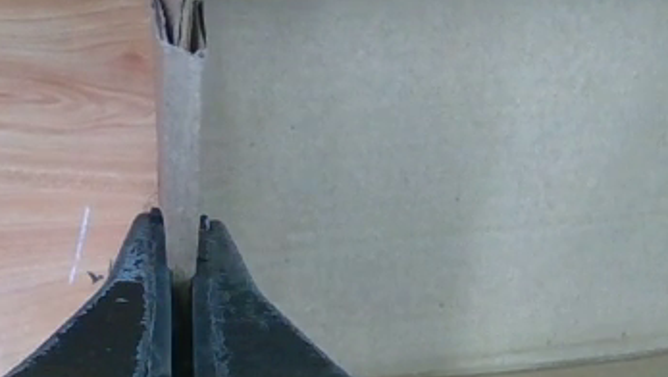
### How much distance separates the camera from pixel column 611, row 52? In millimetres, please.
About 183 millimetres.

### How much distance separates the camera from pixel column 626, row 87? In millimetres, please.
About 187 millimetres.

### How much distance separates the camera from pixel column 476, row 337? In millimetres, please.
About 197 millimetres.

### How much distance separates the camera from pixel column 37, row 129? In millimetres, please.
About 237 millimetres.

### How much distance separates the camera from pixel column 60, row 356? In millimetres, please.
About 84 millimetres.

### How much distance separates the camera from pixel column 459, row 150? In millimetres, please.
About 181 millimetres.

